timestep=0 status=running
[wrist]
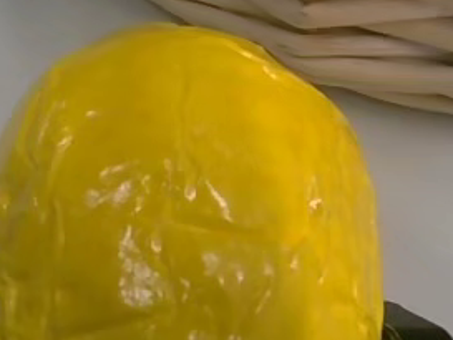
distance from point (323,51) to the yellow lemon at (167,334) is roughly 91 mm
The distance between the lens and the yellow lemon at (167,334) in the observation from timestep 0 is 60 mm.
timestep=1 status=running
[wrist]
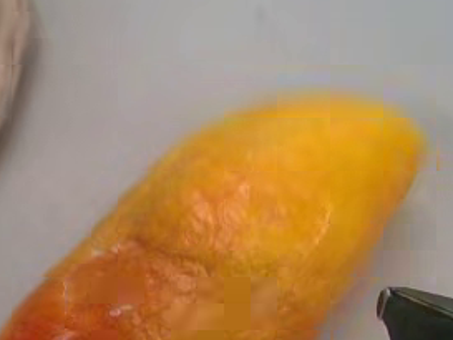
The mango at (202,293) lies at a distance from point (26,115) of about 137 mm.
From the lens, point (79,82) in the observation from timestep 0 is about 72 mm away.
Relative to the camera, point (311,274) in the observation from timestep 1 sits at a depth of 130 mm.
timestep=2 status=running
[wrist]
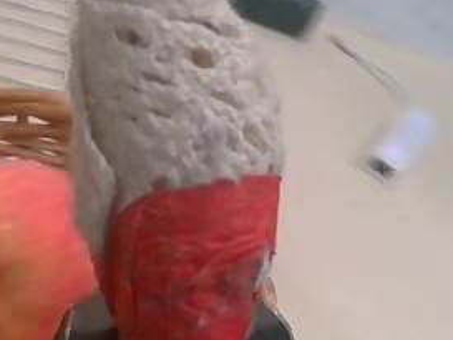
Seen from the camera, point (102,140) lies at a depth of 61 mm.
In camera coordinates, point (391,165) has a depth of 496 mm.
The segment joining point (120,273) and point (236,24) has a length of 26 mm.
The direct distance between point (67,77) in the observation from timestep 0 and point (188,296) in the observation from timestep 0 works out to 29 mm.
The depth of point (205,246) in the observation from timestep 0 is 63 mm.
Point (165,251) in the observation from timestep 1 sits 133 mm from the camera.
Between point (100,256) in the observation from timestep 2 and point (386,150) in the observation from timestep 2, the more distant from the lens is point (386,150) in the observation from timestep 2.
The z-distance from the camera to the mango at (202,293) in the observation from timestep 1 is 127 mm.
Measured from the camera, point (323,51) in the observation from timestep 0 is 138 mm away.
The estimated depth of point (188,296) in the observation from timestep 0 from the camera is 61 mm.
